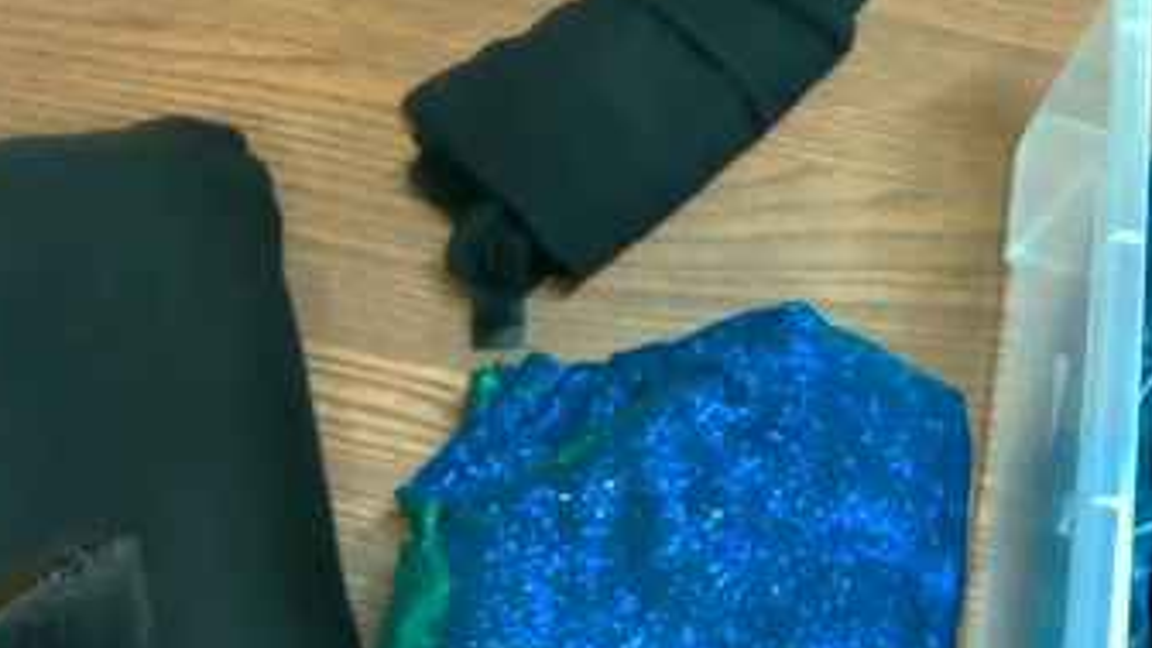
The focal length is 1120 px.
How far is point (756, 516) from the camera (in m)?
0.34
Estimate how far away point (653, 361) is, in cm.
36.6
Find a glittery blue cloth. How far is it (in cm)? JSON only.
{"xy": [673, 642], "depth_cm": 31.2}
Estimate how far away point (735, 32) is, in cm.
45.8
